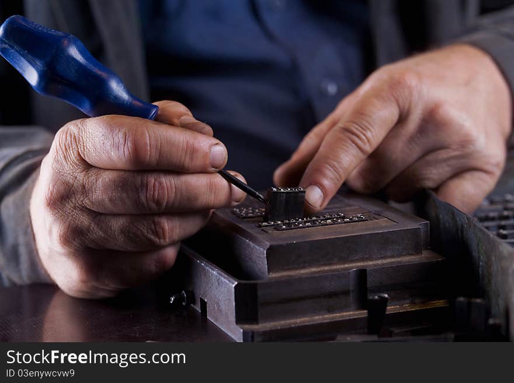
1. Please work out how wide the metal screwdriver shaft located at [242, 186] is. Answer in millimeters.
3 mm
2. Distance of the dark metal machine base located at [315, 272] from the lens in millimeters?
424 mm
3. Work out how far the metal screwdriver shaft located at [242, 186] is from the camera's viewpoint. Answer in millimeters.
472 mm
